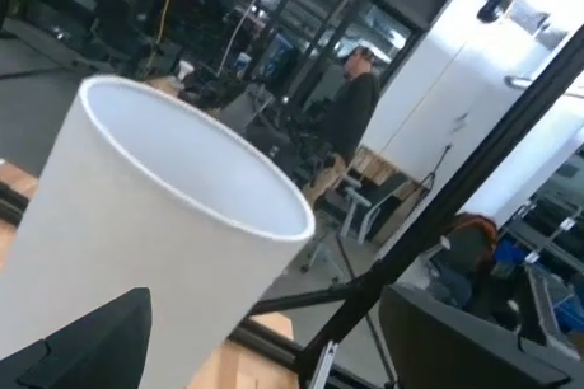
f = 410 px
1. gripper pushed 4 centimetres where it points... still short of the cylinder near column 157, row 242?
yes
2. how much to nudge the hand left or right for the cylinder near column 157, row 242
(in cm)
left by 4.6 centimetres
